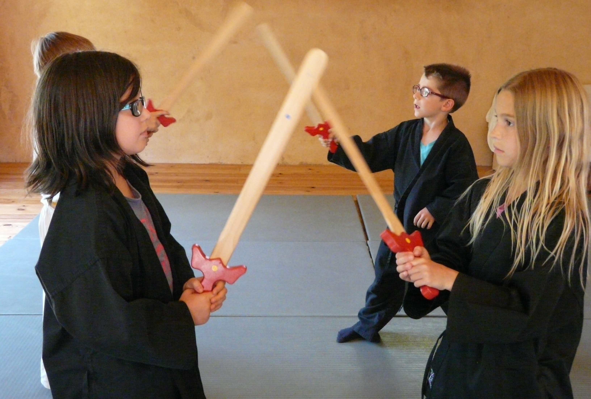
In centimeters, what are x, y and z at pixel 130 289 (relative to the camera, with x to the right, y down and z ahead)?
(-38, 20, 114)

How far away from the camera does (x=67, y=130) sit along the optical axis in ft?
3.77

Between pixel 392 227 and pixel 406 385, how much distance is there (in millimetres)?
1013

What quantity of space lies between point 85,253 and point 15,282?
1.95 m

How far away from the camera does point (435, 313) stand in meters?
2.53

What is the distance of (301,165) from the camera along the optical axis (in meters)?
5.52

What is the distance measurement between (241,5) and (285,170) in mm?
3698

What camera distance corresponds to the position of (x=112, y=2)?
5.04 m

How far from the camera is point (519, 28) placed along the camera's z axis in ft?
16.8

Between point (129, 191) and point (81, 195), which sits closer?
point (81, 195)

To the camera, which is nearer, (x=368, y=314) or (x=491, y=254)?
(x=491, y=254)

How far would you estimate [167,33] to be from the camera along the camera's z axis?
5102 millimetres

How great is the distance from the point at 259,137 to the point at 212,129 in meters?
0.51

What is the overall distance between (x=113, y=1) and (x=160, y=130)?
1.34m

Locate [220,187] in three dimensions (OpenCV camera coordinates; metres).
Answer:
(-0.69, -0.12, 4.66)

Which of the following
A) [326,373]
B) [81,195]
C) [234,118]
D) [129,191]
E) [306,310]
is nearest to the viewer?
[81,195]

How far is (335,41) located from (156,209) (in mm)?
4131

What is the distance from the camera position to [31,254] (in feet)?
9.90

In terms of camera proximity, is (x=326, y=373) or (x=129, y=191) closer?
(x=129, y=191)

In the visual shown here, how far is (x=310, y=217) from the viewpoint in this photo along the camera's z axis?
379cm

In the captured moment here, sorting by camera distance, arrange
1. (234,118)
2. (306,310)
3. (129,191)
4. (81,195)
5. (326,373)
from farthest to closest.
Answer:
(234,118) → (306,310) → (326,373) → (129,191) → (81,195)

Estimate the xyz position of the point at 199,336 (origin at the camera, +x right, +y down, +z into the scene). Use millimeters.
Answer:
(-439, 628, 2293)

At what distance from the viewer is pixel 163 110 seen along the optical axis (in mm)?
1564
